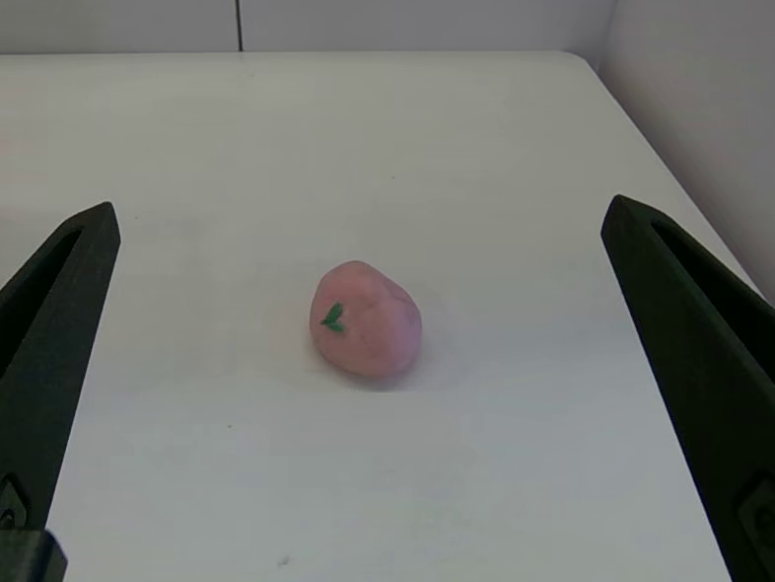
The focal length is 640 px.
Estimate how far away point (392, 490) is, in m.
0.302
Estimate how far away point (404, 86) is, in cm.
64.3
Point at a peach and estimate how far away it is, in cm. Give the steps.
Pixel: (365, 319)
Edges: (315, 292), (416, 359)
Apparent size = √((416 − 315)² + (359 − 292)²) = 121 px
Physical size ≈ 6.5 cm
Depth = focal length × physical size / apparent size = 640 × 6.5 / 121 = 34.4 cm
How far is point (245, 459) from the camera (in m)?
0.318
